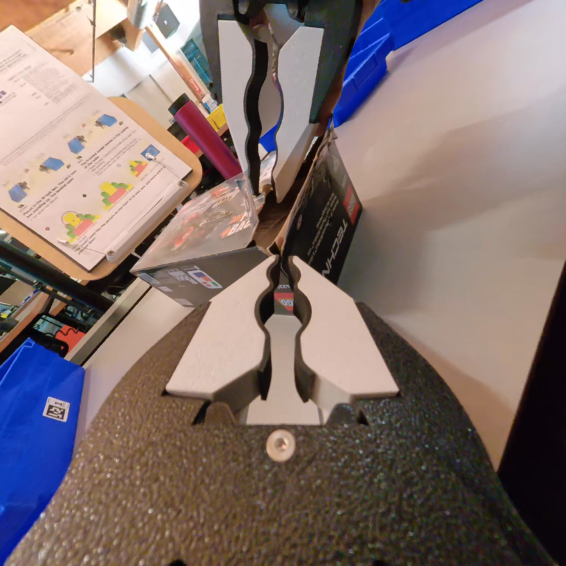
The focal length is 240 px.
depth at the point at x=130, y=342 - 410 millimetres
camera-to-point at x=31, y=21 distance - 3418 millimetres
the point at x=524, y=92 distance to camera - 224 millimetres
the point at x=142, y=169 z-depth - 481 millimetres
the point at x=88, y=202 range from camera - 450 millimetres
est. distance the point at x=191, y=329 to the point at x=524, y=92 - 354 millimetres
